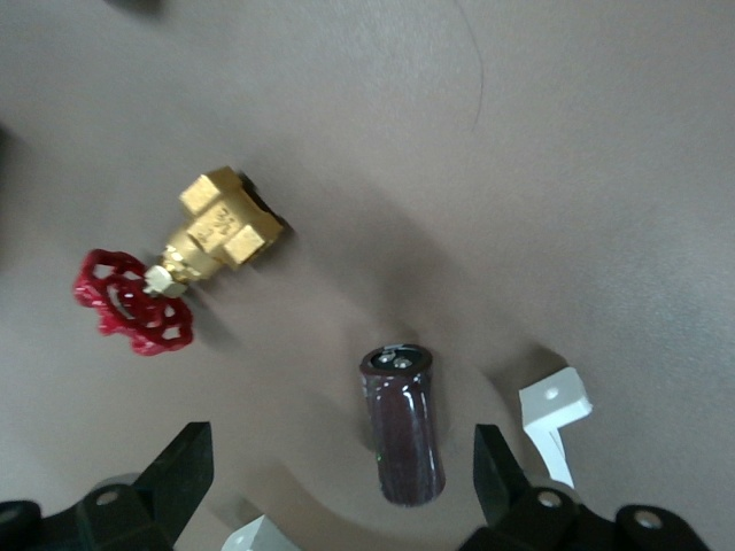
Prompt: Pulling a string tight with the electrolytic capacitor as the anchor and the red handwheel as the far end, which way does it stretch in the image, left or right?
[A] left [B] right
Response: [A] left

Prompt: To bring the electrolytic capacitor horizontally closer to the red handwheel, is moving it rightward in the image the wrong way?
[A] no [B] yes
Response: [B] yes

Prompt: If y grows downward from the top of the photo, does the red handwheel have a bigger y than the electrolytic capacitor?
[A] yes [B] no
Response: [B] no

